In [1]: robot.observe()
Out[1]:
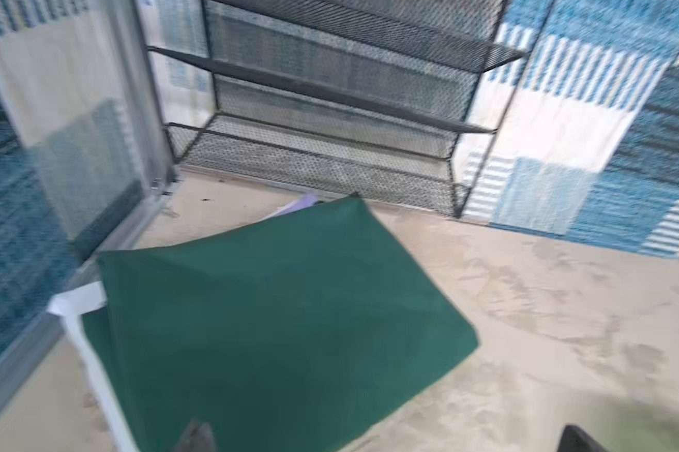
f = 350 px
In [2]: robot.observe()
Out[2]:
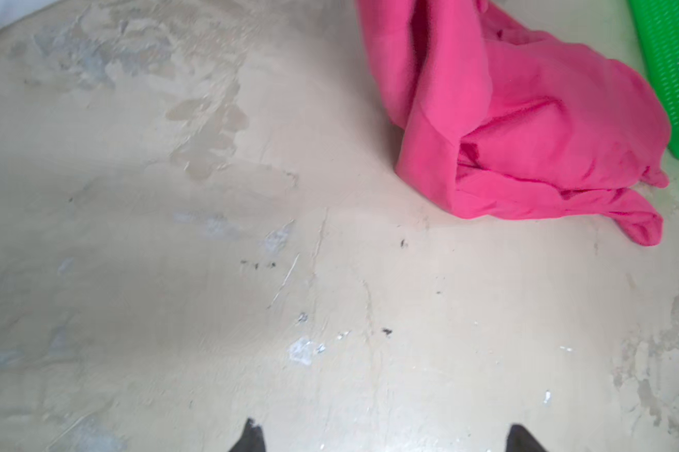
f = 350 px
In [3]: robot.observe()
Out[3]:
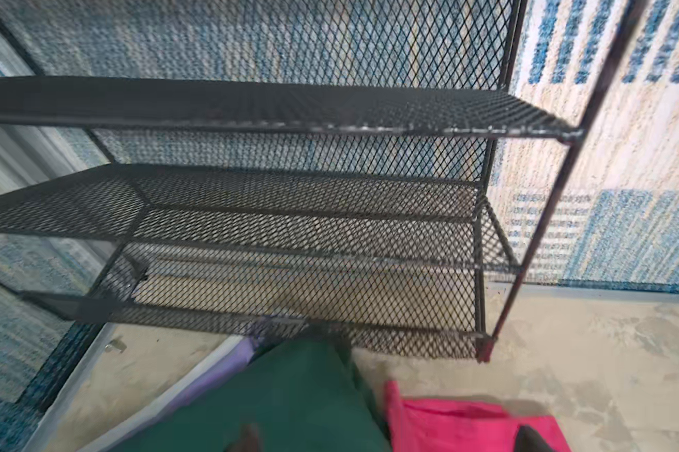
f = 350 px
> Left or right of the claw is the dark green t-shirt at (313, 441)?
left
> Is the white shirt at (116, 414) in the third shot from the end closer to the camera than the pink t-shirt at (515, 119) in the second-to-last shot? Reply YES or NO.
YES
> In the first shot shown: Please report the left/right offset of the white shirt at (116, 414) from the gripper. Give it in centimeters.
left by 18.6 cm
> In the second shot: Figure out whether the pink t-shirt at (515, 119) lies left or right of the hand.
right
